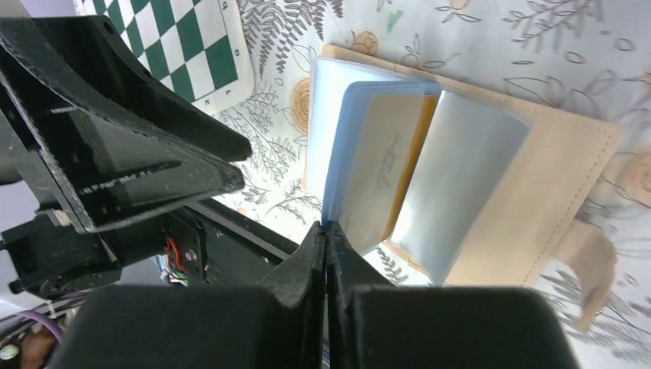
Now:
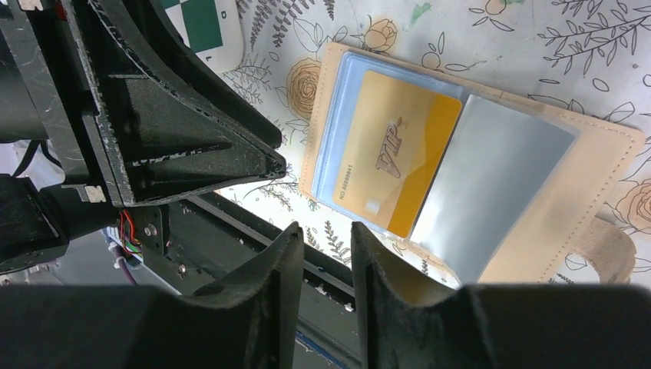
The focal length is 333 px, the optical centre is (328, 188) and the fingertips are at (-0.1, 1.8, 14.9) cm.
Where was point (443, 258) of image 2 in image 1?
[419, 258]
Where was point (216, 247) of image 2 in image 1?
[246, 268]
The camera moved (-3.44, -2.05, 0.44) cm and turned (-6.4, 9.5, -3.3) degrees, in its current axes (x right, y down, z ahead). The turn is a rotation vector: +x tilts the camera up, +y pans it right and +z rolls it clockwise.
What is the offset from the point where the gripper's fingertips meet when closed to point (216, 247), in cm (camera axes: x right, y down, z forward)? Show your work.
In image 1: (246, 268)
Lens distortion: small
Corrected for the turn = (246, 268) rotated by (6.4, -9.5, 3.3) degrees = (183, 226)
Shift in x = 183 - 216 = -33 px
Pixels from centre = 183 - 328 = -145 px
Depth = (focal length * move right - pixels from centre * move ahead) / shift = (333 * (-3.44) - (-145) * 0.44) / (-33) = (-1145.52 - (-63.8)) / (-33) = -1081.72 / (-33) = 32.8 cm
Right of the camera = (x - centre x) * depth / focal length = (216 - 328) * 32.8 / 333 = -11.0 cm
Down from the camera = (y - centre y) * depth / focal length = (247 - 188) * 32.8 / 333 = 5.8 cm
From the fingertips = (right, down, depth) - fingertips = (-11.0, 5.8, 32.8) - (-0.1, 1.8, 14.9) = (-10.9, 4.0, 17.9) cm
Between the fingers? no
